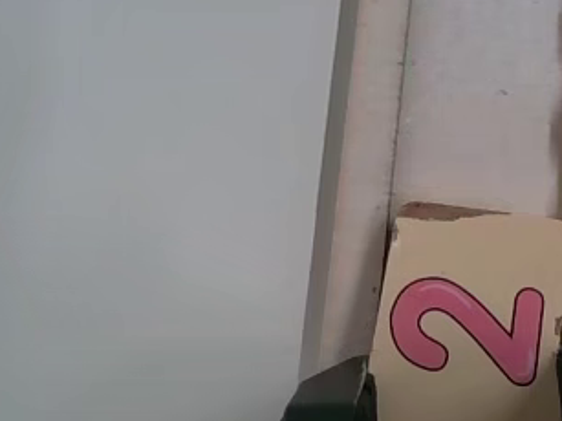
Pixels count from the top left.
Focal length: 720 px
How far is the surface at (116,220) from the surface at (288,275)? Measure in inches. 1.1 inches.
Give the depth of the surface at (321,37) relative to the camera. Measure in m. 0.121 metres.
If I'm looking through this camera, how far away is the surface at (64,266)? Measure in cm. 11.8 centimetres.
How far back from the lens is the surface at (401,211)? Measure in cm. 11.1 centimetres.
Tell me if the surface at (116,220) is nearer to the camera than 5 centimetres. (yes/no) No.
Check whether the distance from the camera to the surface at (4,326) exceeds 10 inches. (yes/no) No.
